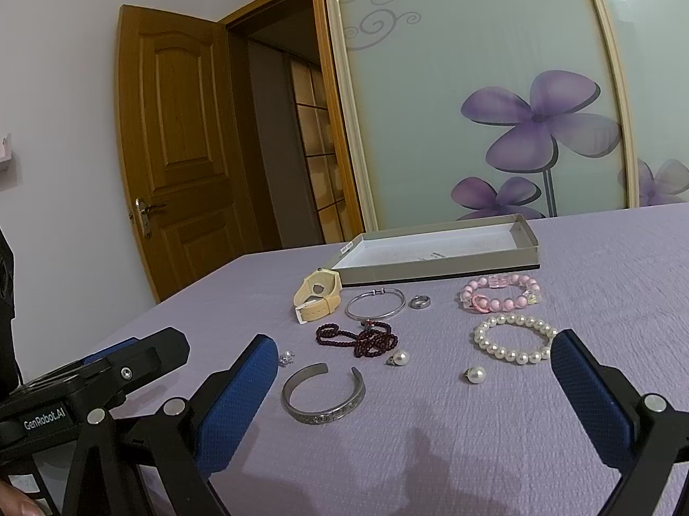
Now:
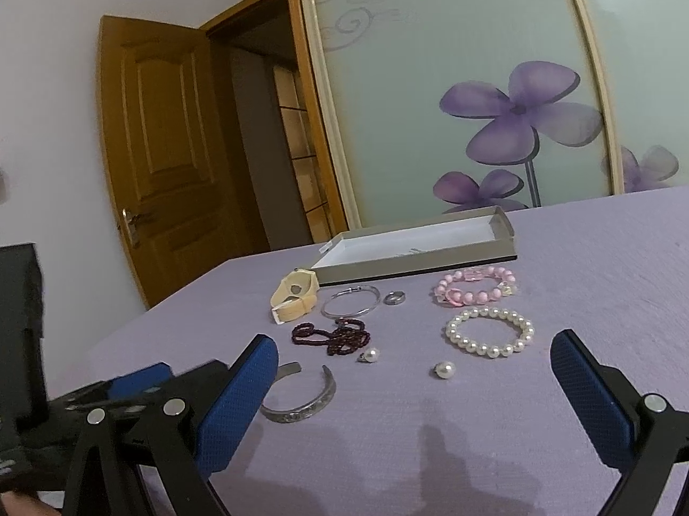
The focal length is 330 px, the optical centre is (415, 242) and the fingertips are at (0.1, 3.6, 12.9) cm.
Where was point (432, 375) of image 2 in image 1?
[462, 379]
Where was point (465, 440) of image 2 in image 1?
[498, 443]
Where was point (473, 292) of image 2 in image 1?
[499, 299]
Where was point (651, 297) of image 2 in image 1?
[667, 309]
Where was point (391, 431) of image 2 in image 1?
[424, 433]
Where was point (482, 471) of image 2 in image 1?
[514, 472]
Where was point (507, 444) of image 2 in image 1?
[538, 447]
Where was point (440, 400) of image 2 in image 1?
[471, 404]
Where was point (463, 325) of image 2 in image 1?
[491, 332]
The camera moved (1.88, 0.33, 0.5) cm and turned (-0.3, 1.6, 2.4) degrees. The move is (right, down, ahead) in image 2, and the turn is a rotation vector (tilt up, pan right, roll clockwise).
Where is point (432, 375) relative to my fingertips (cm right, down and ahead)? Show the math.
Same point in image 1: (462, 379)
Lens distortion: too large to triangulate
Estimated depth ≈ 20.5 cm
Right of the camera ≈ 1.1 cm
Down from the camera ≈ 8.8 cm
From the fingertips = (right, down, depth) - fingertips = (1.1, 8.8, 20.5) - (0.1, 3.6, 12.9) = (1.0, 5.2, 7.6) cm
Between the fingers? no
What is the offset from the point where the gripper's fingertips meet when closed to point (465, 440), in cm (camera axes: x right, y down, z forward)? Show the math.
Same point in image 1: (498, 443)
Lens distortion: too large to triangulate
Estimated depth ≈ 14.4 cm
Right of the camera ≈ 2.6 cm
Down from the camera ≈ 10.1 cm
From the fingertips = (right, down, depth) - fingertips = (2.6, 10.1, 14.4) - (0.1, 3.6, 12.9) = (2.5, 6.5, 1.5) cm
Between the fingers? no
